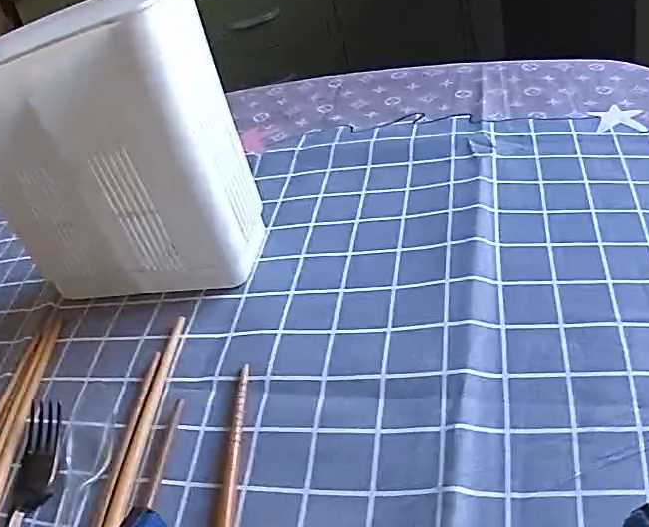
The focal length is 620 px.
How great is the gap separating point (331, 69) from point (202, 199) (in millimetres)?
1674

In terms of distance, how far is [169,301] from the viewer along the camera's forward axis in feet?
1.092

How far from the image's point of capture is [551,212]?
12.32 inches

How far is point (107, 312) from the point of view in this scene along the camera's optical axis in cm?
34.1

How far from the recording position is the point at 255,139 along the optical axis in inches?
17.66

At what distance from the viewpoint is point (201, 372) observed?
28.7 cm

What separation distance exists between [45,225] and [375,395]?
0.202 m

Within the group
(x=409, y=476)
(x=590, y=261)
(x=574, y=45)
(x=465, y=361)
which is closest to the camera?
(x=409, y=476)

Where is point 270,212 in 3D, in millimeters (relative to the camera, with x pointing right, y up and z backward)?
(-33, 31, -373)

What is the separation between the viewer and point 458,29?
182.3 cm

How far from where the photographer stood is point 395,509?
0.687 feet

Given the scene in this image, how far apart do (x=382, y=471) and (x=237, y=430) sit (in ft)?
0.214

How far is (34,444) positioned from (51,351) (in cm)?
6.7

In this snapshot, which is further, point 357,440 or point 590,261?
point 590,261

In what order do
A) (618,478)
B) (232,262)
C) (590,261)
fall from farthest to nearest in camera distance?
(232,262) > (590,261) > (618,478)

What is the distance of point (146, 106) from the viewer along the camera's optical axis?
250 millimetres

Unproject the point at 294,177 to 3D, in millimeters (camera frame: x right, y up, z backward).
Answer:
(-20, 55, -395)

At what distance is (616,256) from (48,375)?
306 millimetres

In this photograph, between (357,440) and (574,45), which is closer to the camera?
(357,440)

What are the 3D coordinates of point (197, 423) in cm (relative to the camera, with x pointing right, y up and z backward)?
(-5.7, -7.0, -26.3)

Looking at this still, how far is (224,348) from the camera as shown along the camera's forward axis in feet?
0.964

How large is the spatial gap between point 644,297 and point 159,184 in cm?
23.0

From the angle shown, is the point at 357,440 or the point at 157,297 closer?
the point at 357,440
